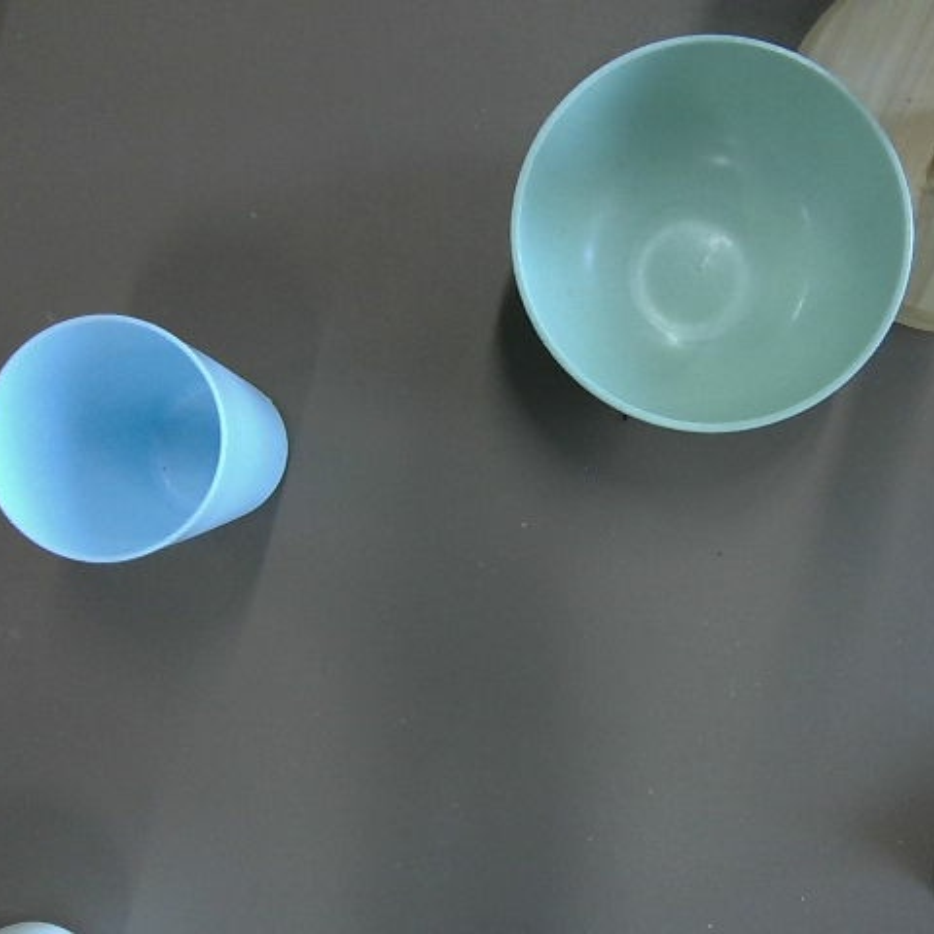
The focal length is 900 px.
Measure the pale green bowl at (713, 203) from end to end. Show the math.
Real size ≈ 13.3 cm
Opposite edges: (570, 94), (851, 375)
Apparent size = √((851 - 570)² + (375 - 94)²) = 397 px
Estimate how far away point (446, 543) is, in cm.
35.7
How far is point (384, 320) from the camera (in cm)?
36.0
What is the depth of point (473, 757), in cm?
35.4
